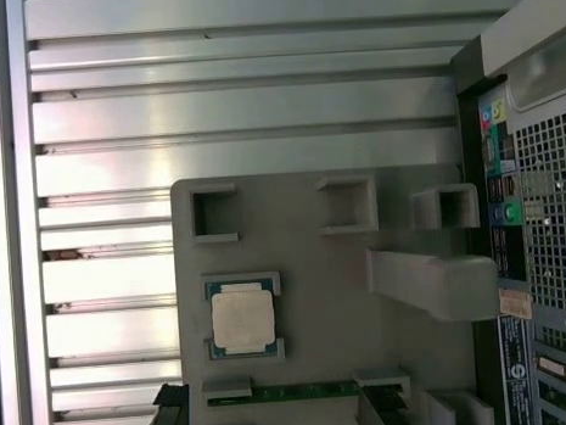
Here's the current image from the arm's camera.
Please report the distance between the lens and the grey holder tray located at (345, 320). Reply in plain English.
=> In this image, the depth of the grey holder tray located at (345, 320) is roughly 0.358 m.
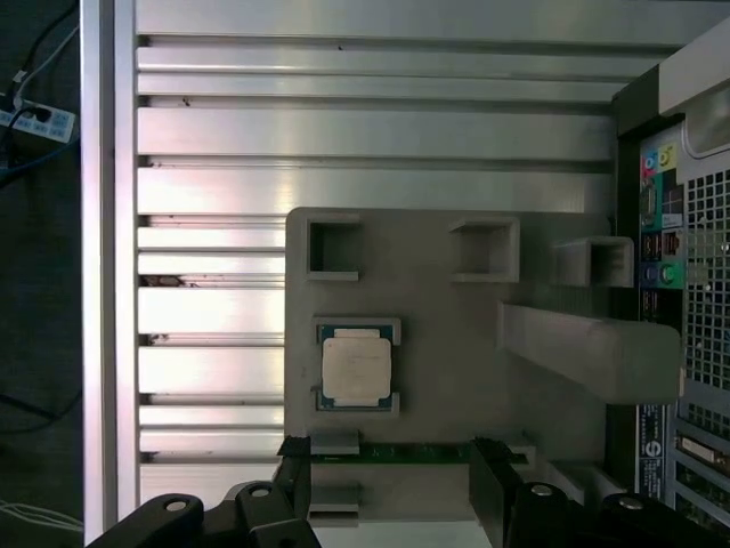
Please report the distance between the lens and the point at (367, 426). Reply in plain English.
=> In this image, the depth of the point at (367, 426) is roughly 0.299 m.
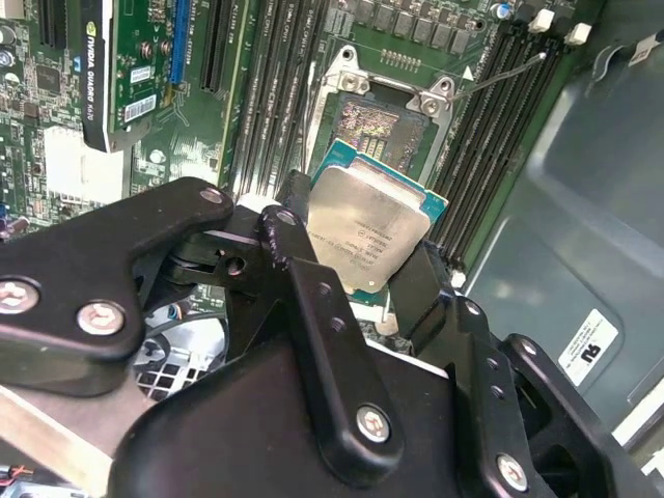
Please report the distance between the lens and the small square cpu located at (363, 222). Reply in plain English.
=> In this image, the depth of the small square cpu located at (363, 222) is roughly 0.145 m.
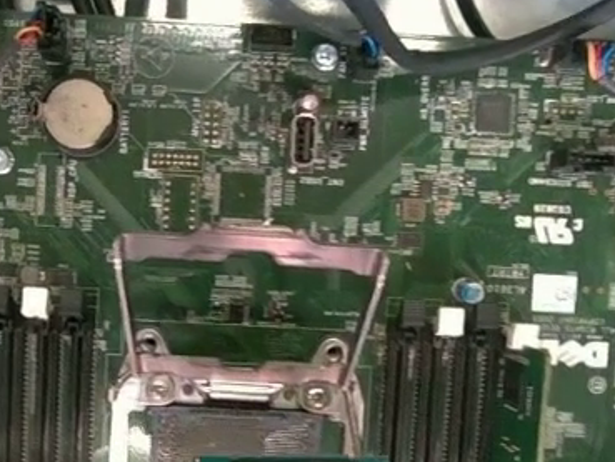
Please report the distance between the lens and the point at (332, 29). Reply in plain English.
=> In this image, the depth of the point at (332, 29) is roughly 0.197 m.
